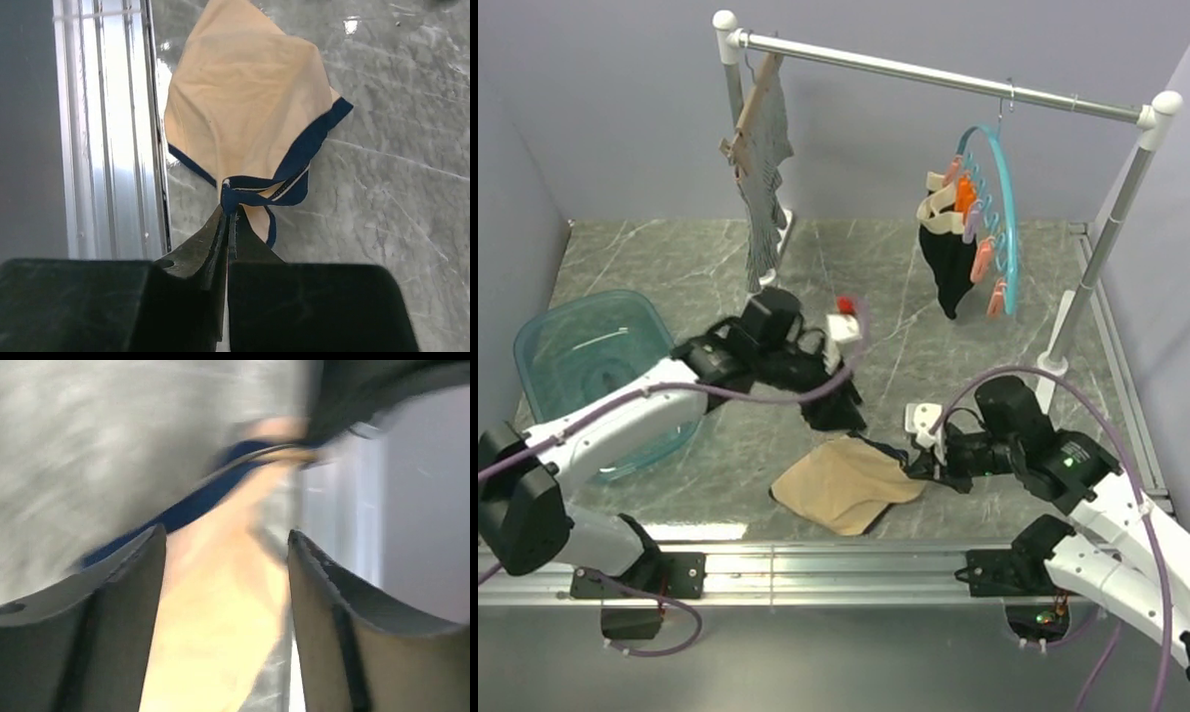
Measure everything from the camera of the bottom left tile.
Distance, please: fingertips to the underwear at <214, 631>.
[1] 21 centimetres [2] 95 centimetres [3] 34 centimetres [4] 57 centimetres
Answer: [1] 21 centimetres
